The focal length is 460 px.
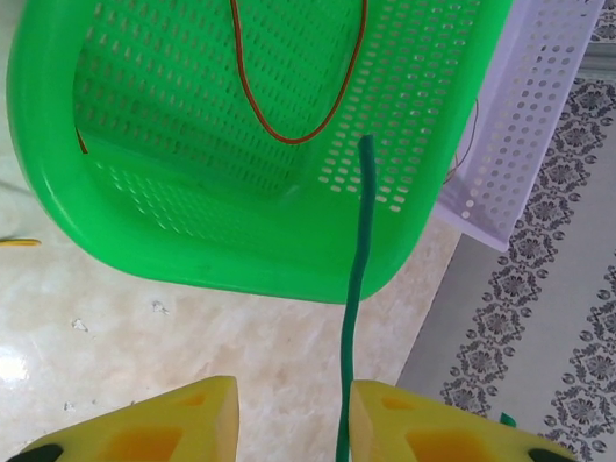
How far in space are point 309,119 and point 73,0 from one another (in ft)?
0.75

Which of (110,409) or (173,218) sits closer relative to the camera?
(173,218)

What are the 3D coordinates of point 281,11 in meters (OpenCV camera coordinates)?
(-0.017, -0.141, 0.293)

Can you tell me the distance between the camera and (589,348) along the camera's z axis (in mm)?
598

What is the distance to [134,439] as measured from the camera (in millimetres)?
71

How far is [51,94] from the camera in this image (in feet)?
0.41

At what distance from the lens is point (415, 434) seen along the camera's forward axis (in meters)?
0.07

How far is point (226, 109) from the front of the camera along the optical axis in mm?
284

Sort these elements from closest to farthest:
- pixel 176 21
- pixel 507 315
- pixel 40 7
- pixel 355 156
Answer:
1. pixel 40 7
2. pixel 176 21
3. pixel 355 156
4. pixel 507 315

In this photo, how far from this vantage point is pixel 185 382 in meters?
0.33

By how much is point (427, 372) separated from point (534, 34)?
0.48 meters

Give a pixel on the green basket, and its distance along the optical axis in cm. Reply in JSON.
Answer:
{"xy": [217, 258], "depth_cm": 19.3}

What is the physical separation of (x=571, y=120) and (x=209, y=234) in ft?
2.21

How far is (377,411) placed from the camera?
0.08m

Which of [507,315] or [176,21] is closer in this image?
[176,21]

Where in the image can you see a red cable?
(276, 136)

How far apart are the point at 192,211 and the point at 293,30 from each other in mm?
150

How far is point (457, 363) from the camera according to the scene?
0.68 m

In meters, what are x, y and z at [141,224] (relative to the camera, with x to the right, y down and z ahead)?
(-0.062, -0.003, 0.168)
